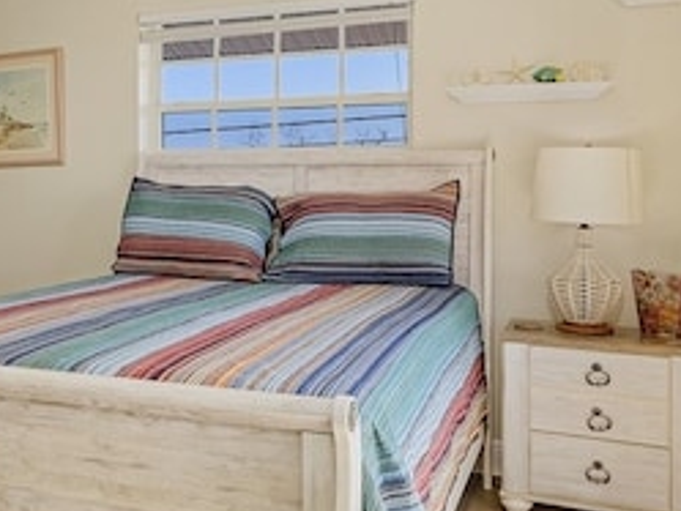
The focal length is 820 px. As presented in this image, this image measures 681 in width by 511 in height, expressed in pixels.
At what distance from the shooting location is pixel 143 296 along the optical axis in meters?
2.59

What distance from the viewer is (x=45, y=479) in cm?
149

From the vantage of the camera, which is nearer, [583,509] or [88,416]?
[88,416]

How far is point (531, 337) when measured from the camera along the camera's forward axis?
3.01 m

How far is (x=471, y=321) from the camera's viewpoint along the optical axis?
119 inches

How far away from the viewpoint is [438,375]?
221cm

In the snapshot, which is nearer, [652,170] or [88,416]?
[88,416]

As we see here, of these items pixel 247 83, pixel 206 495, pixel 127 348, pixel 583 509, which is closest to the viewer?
pixel 206 495

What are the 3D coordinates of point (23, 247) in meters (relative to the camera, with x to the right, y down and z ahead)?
(-1.62, -0.04, 3.95)

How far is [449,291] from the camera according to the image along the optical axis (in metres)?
3.08

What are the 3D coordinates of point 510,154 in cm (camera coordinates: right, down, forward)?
(63, -41, 336)

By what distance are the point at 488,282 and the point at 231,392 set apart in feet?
6.81

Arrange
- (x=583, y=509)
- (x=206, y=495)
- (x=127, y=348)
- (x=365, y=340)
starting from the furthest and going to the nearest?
(x=583, y=509) > (x=365, y=340) > (x=127, y=348) > (x=206, y=495)

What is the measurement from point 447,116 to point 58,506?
2391 millimetres

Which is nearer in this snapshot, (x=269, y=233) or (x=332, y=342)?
(x=332, y=342)

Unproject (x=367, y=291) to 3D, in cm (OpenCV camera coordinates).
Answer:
(7, 12, 292)

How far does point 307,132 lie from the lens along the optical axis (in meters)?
3.67

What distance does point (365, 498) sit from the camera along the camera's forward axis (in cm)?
139

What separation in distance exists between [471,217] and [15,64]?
7.69ft

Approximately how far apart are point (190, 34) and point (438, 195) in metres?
1.43

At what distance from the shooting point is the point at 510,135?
11.0 feet

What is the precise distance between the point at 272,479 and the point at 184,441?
0.16 meters

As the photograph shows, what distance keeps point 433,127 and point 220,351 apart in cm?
196
